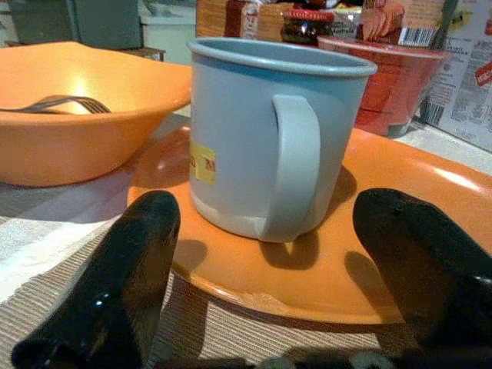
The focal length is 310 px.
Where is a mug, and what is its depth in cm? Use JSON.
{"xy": [275, 104], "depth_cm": 10.6}
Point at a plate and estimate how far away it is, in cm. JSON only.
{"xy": [320, 277], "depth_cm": 12.3}
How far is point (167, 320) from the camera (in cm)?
10.8
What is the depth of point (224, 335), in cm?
10.5
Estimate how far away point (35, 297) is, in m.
0.111
